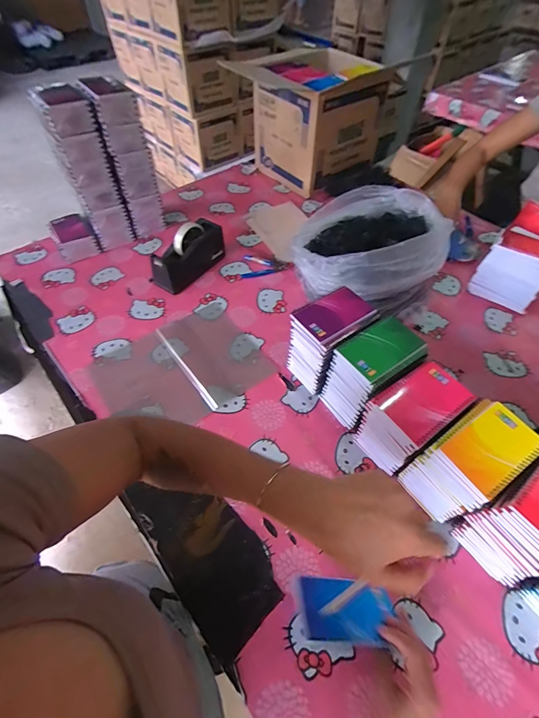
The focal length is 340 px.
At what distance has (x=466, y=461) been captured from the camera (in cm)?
45.3

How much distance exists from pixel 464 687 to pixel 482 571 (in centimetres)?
14.5

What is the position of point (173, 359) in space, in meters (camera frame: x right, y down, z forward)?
(-0.211, 0.001, 0.747)

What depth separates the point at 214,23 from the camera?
6.646 ft

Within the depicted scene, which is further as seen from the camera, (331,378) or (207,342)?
(207,342)

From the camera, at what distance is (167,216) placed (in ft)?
3.462

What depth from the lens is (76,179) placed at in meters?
0.833

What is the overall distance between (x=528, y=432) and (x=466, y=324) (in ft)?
1.339

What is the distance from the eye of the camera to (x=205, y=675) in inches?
24.81

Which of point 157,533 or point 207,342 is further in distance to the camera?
point 207,342

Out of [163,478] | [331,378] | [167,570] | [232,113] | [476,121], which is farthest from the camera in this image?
[232,113]

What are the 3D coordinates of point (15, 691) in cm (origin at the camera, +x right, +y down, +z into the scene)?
(-12.7, 16.6, 17.0)

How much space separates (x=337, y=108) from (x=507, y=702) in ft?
4.223

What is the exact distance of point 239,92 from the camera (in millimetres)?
2222

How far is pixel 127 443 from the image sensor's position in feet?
1.139

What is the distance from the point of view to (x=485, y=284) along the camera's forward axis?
82.6 cm

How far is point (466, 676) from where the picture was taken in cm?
44.6

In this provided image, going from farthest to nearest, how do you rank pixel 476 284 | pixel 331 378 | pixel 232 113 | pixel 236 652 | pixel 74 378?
pixel 232 113, pixel 476 284, pixel 74 378, pixel 331 378, pixel 236 652

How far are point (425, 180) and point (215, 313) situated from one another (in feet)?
6.932

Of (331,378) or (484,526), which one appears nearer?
(484,526)

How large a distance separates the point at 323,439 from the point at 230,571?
26.2cm

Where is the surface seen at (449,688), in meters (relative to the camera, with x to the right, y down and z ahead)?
(0.232, 0.425, 0.439)

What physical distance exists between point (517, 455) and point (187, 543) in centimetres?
49.5
